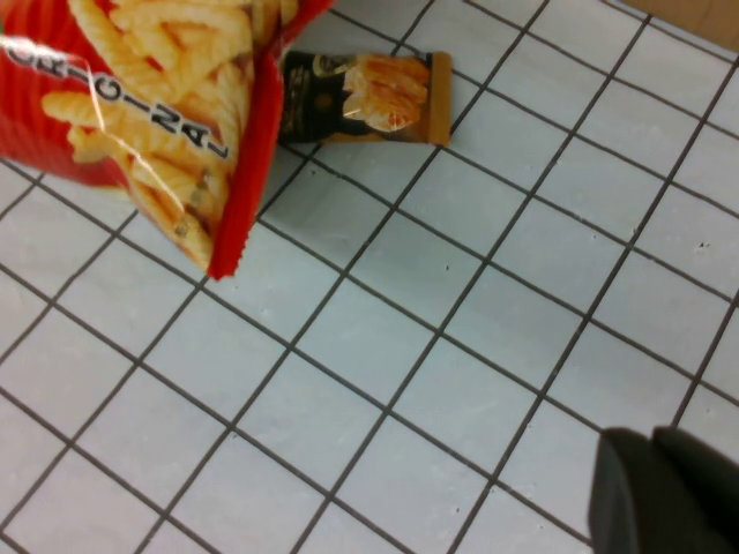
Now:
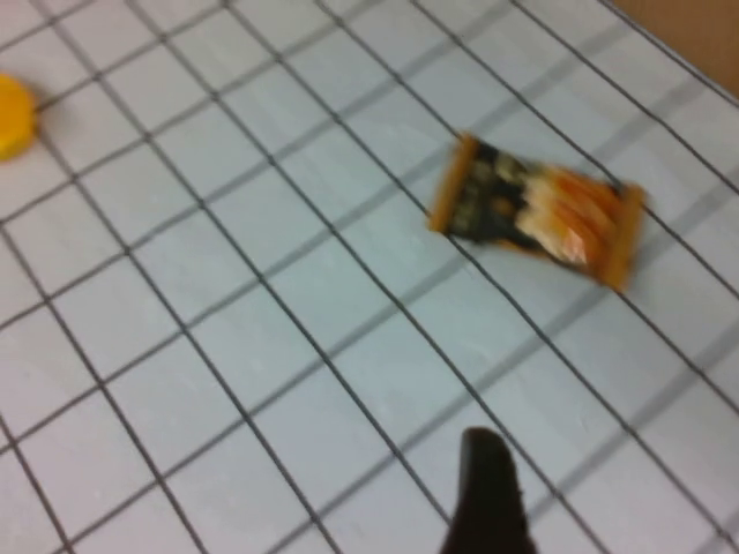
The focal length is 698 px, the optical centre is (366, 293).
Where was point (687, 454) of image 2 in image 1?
[537, 265]
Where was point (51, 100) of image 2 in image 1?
out of view
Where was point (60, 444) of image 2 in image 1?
out of view
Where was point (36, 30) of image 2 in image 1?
out of view
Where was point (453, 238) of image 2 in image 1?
[287, 144]
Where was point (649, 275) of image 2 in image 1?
[469, 127]
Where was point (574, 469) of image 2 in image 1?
[446, 307]
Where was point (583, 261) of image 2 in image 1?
[406, 128]
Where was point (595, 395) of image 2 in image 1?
[448, 241]
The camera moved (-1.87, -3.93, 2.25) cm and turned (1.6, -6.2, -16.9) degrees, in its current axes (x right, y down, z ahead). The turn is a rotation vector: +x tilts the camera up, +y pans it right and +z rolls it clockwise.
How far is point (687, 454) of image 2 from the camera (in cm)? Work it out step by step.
In image 1: (537, 265)
Lens distortion: small
Without the rotation = (537, 265) rotated by (-1.6, 6.2, 16.9) degrees = (616, 348)
Shift in y = 348 - 454 = -106 px
Pixels from centre = 348 - 293 = 55 px
Depth = (focal length · move down - pixels from centre · move ahead) / shift = (698 · (-3.93) - 55 · 2.25) / (-106) = (-2743.14 - 123.75) / (-106) = -2866.89 / (-106) = 27.0 cm
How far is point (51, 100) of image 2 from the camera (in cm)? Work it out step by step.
In image 1: out of view, so can't triangulate
Depth ≈ 34.9 cm
